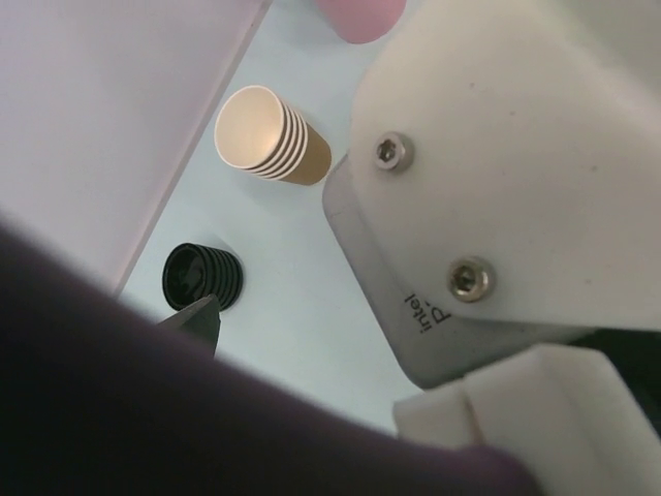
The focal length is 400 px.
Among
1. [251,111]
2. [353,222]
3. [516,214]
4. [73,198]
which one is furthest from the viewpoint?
[73,198]

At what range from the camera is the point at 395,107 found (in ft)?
0.19

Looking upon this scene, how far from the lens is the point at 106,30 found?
48.8 cm

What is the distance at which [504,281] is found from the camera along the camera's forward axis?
0.05 meters

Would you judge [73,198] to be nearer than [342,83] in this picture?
No

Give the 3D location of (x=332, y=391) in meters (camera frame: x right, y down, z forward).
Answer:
(-0.003, 0.172, 0.495)

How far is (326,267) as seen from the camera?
1.684ft

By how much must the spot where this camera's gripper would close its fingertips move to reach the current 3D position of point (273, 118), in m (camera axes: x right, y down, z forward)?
(-0.069, -0.171, 0.316)

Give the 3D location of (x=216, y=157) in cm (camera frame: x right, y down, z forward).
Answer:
(-18.2, -14.4, 62.1)

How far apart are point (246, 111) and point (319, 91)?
0.456 feet

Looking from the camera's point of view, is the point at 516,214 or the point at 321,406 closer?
the point at 516,214

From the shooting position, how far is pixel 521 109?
0.159ft

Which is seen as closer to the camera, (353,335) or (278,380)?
(353,335)

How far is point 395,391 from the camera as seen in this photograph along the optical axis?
458 mm

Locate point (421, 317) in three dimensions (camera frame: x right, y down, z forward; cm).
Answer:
(1.4, 1.0, 6.3)

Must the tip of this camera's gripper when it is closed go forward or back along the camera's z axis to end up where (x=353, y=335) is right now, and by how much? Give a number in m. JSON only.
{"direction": "forward", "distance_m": 0.338}

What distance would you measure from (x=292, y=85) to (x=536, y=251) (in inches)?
22.57

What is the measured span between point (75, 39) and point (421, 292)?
57.8cm

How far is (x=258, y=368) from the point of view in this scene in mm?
548

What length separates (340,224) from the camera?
71 mm

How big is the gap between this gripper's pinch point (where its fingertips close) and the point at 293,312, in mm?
389

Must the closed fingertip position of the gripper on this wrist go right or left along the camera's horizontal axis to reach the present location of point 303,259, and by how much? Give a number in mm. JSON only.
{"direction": "left", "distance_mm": 39}

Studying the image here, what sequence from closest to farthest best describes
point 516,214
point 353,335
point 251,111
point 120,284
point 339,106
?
1. point 516,214
2. point 251,111
3. point 353,335
4. point 339,106
5. point 120,284

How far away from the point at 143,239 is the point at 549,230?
0.73 m

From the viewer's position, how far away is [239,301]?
57.3cm

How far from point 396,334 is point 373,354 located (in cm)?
42.4

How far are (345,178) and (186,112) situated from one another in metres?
0.64
